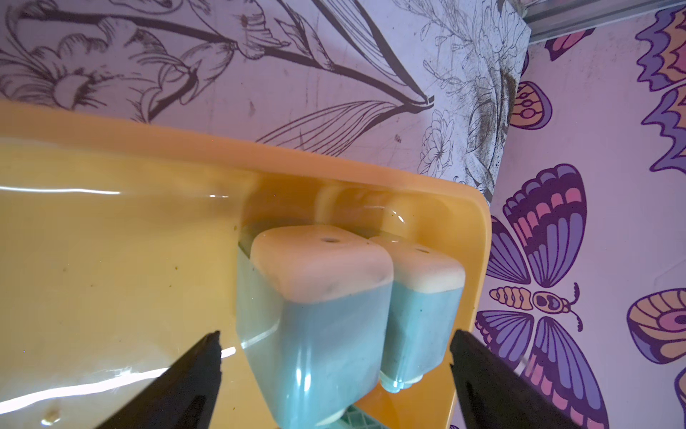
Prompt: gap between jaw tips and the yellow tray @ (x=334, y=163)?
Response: 2.6in

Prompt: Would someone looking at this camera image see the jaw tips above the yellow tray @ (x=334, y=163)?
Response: no

